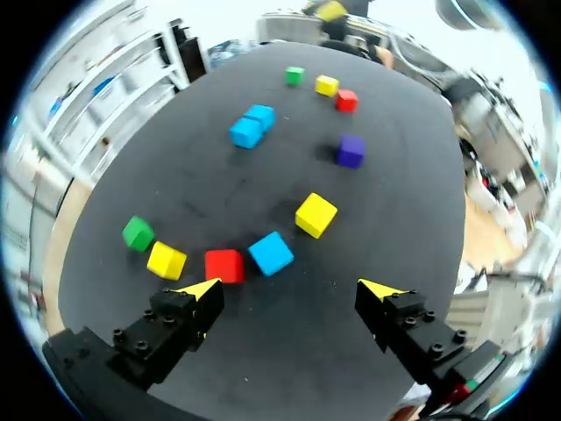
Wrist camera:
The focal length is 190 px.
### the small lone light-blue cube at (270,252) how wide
It's about 3.2 centimetres across.

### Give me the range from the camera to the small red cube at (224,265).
Around 15.9 centimetres.

